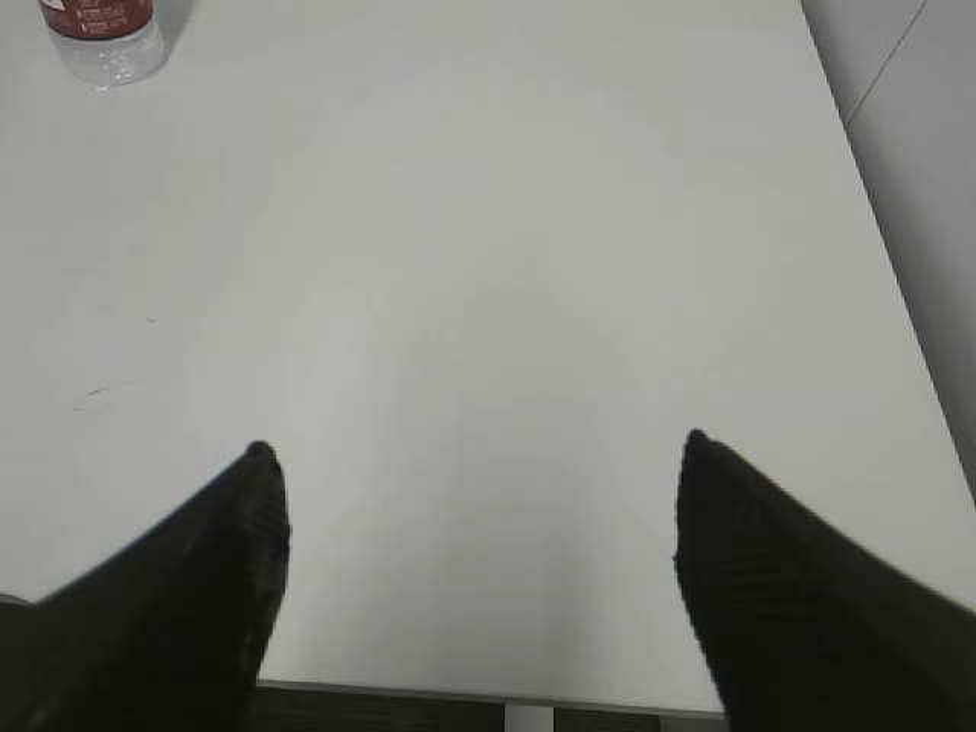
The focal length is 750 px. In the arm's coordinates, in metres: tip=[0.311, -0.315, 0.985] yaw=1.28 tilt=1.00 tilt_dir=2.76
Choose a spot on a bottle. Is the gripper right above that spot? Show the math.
Bottle: pixel (110, 44)
Going straight down, the gripper lands at: (391, 694)
Error right in the picture ≈ -0.188 m
Error up in the picture ≈ 0.351 m
Picture right, in the arm's axes = (cos(yaw), sin(yaw)) = (cos(1.28), sin(1.28)) = (0.287, 0.958)
Picture up, in the arm's axes = (-sin(yaw), cos(yaw)) = (-0.958, 0.287)
Move = error right × picture right + error up × picture up = -0.188 × (0.287, 0.958) + 0.351 × (-0.958, 0.287) = (-0.390, -0.079) m
Goal = tip + move = (0.311, -0.315) + (-0.390, -0.079) = (-0.079, -0.394) m
Distance to move = √((-0.390)² + (-0.079)²) = 0.398 m
Lined up (within 0.02 m)? 0.398 ≥ 0.02, so no
